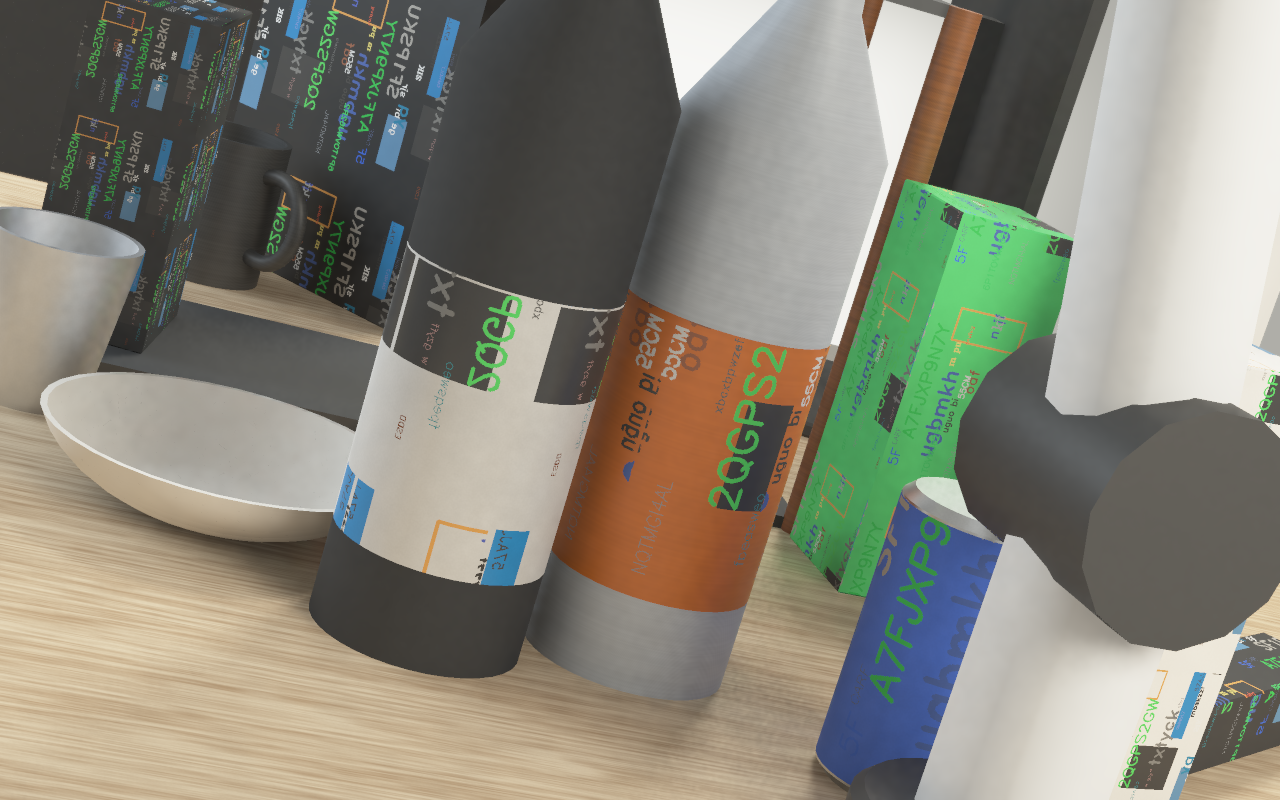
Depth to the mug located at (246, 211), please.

1.372 m

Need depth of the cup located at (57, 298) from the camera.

1.031 m

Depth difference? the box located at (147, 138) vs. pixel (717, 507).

0.229 m

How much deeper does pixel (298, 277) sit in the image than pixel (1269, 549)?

0.690 m

